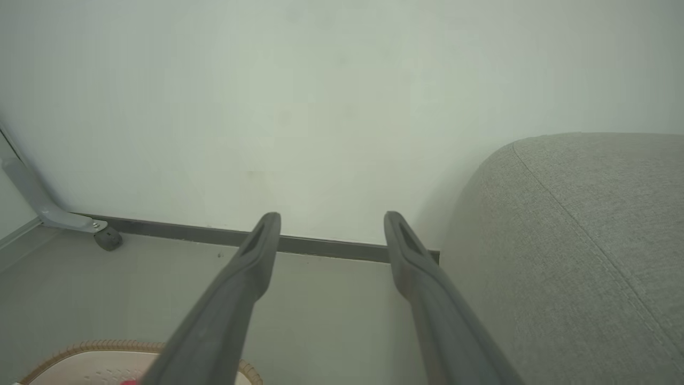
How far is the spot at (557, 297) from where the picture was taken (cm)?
Around 17.5 centimetres.
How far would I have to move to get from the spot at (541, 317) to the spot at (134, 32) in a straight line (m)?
roughly 0.634 metres
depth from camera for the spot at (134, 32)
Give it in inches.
Depth: 15.5 inches.
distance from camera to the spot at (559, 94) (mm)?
The camera is 338 millimetres from the spot at (559, 94).
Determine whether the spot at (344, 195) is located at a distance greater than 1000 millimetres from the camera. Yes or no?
No.
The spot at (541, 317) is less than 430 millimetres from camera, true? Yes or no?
Yes.
